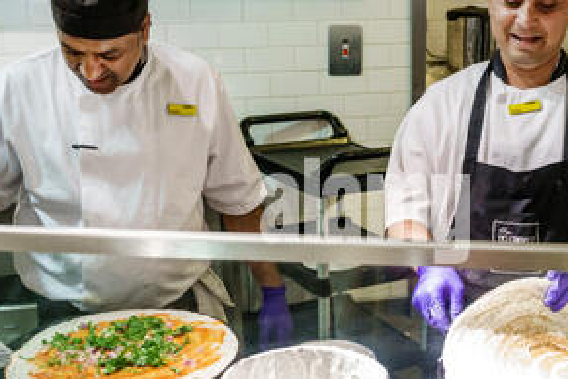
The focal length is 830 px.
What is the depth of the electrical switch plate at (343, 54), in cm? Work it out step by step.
Edge pixels: (345, 24), (345, 77)
Real span ~ 24.7 cm
Span in the image = 77 - 24 = 53 px
Distance = focal length * real span / span in the image = 830 * 24.7 / 53 = 386.8 cm
